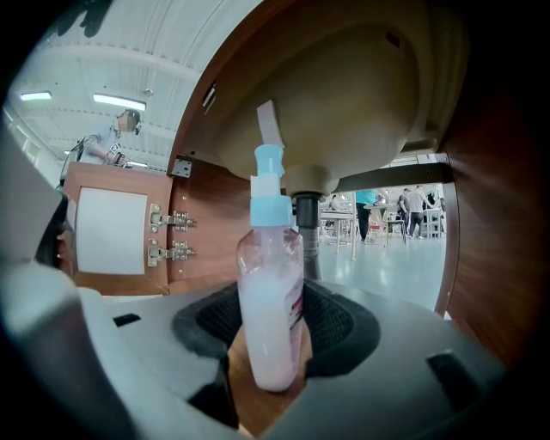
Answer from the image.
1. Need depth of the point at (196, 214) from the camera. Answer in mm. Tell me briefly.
314 mm from the camera.
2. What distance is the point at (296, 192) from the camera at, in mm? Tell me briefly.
About 193 mm from the camera.
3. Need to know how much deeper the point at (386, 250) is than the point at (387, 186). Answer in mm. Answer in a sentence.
The gap is 1059 mm.
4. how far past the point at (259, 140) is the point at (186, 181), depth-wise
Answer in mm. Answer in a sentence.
Depth difference is 136 mm.
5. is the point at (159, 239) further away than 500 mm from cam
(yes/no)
No
